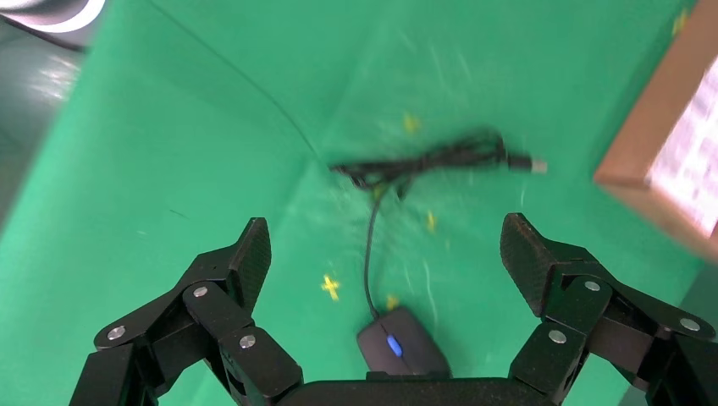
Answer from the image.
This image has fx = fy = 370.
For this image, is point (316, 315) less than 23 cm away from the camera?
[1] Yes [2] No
2
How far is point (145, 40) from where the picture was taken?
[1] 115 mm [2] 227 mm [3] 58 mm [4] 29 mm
2
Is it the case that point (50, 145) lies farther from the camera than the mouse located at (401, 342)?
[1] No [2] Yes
1
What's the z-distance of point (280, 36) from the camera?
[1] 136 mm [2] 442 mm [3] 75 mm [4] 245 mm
4
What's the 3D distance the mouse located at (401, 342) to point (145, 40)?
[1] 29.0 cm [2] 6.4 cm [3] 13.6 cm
1
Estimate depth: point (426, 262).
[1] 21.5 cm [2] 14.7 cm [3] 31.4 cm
3
